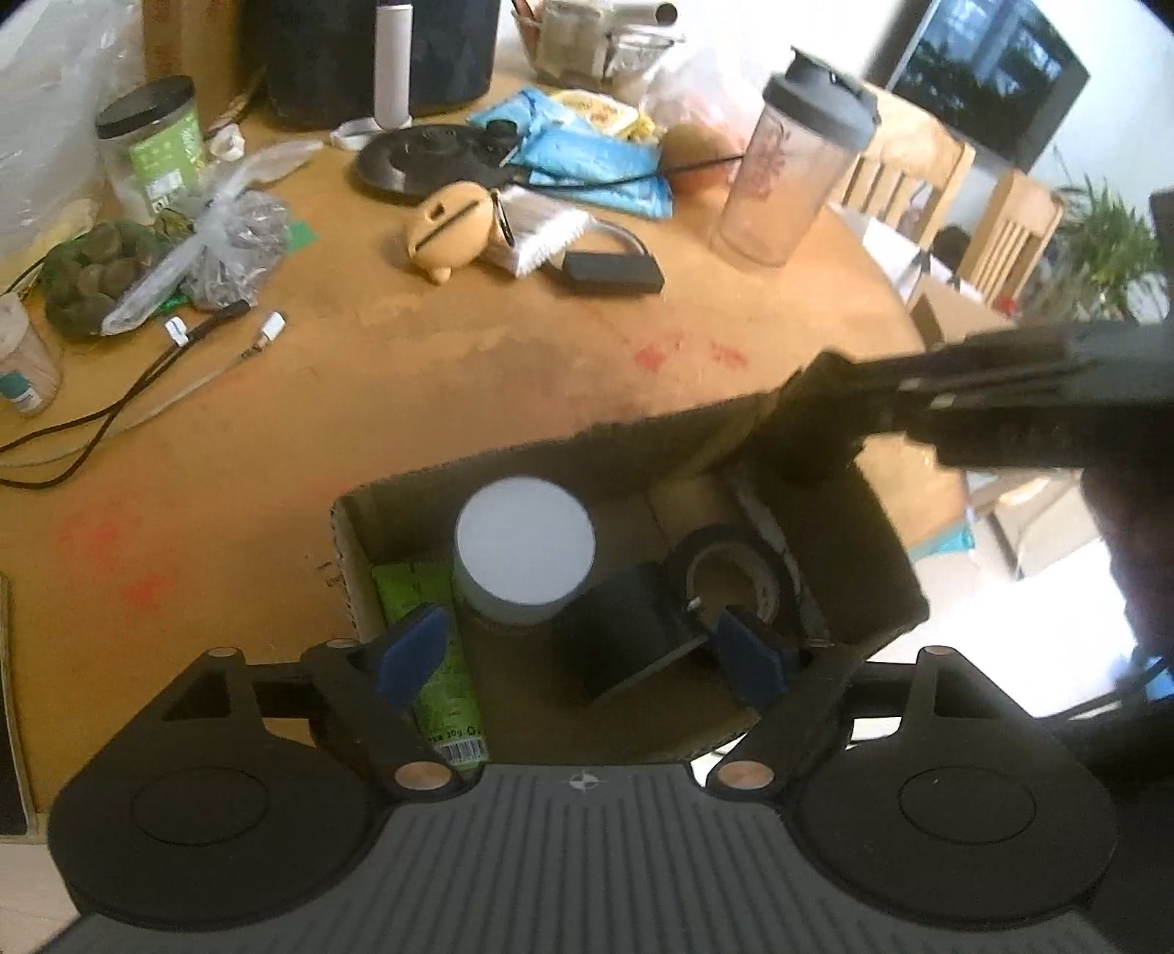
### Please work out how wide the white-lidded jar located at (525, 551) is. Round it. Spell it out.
Five centimetres

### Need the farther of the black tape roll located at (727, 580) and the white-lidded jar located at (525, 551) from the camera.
The black tape roll

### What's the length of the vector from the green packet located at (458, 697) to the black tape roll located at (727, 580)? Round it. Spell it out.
Fourteen centimetres

